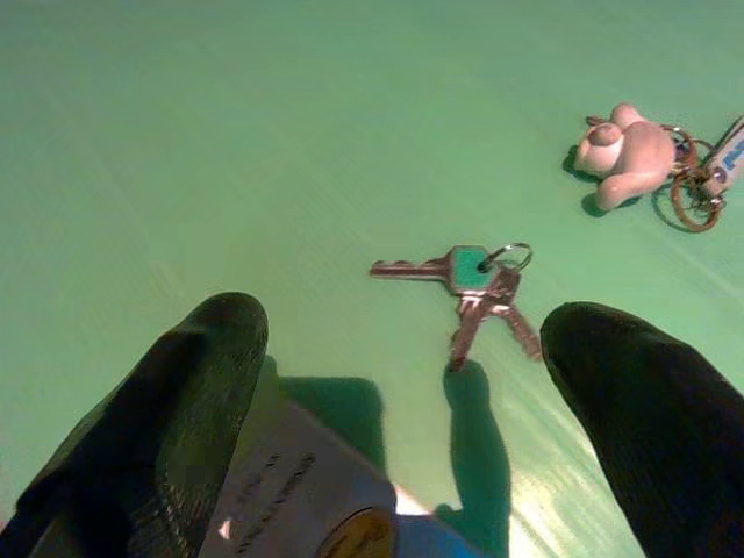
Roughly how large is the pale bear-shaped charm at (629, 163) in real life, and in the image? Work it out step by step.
Real size: about 3.5 cm
Endpoints: (604, 122), (647, 192)
Apparent size = sqrt((647 - 604)^2 + (192 - 122)^2) = 82 px
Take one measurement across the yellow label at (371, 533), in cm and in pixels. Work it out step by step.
Real size: about 1.8 cm
Endpoints: (331, 533), (394, 533)
Apparent size = 394 - 331 = 63 px
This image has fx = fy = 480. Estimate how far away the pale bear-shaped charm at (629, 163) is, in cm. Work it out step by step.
Distance from the camera = focal length * real size / apparent size = 480 * 3.5 / 82 = 20.5 cm
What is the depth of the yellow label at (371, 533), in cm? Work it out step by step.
Distance from the camera = focal length * real size / apparent size = 480 * 1.8 / 63 = 13.7 cm
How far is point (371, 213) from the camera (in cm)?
19.9
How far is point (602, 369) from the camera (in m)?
0.08
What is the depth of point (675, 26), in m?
0.27
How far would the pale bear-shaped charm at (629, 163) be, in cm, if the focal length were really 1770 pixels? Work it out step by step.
Distance from the camera = focal length * real size / apparent size = 1770 * 3.5 / 82 = 75.5 cm
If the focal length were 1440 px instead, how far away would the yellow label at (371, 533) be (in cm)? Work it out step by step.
Distance from the camera = focal length * real size / apparent size = 1440 * 1.8 / 63 = 41.1 cm
